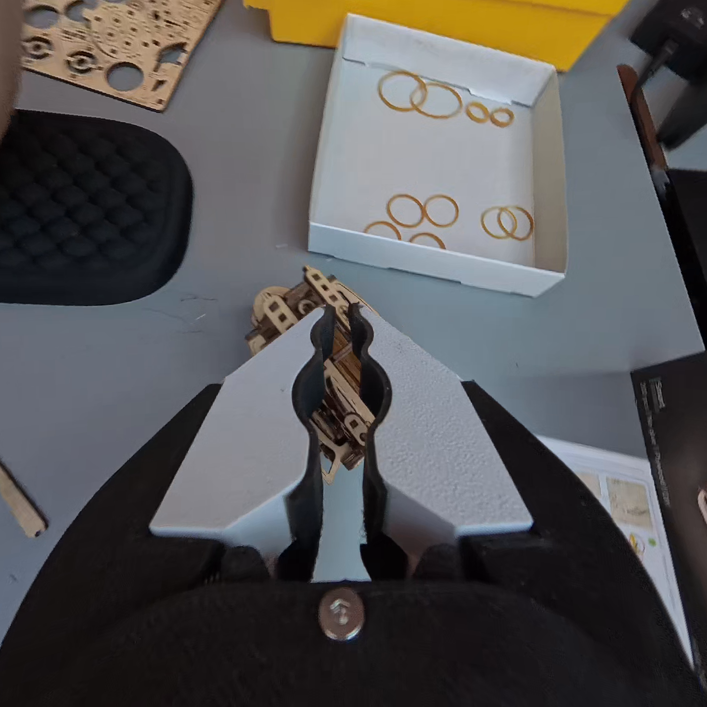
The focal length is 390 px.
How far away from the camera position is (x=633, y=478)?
0.836 feet

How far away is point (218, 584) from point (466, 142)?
34.3cm

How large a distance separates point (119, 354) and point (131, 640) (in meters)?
0.213

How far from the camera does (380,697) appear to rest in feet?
0.146

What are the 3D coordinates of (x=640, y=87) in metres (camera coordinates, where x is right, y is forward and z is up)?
(0.263, 0.354, 0.245)

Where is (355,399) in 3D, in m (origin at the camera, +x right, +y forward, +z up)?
(0.001, 0.158, -0.018)

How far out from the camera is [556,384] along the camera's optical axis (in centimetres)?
26.8

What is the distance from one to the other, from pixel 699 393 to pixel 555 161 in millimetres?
183

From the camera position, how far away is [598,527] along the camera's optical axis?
0.066 meters

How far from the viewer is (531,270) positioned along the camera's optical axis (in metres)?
0.248

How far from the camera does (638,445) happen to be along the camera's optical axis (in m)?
0.264

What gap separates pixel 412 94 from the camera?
31.2 cm

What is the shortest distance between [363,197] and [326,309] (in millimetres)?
182

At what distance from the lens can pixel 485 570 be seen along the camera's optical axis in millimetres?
60

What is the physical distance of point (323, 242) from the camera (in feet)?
0.818

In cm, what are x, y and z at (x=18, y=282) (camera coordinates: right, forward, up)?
(-18.8, 21.3, 4.0)

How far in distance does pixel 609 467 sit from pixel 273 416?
0.256m

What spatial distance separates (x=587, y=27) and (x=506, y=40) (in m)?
0.062
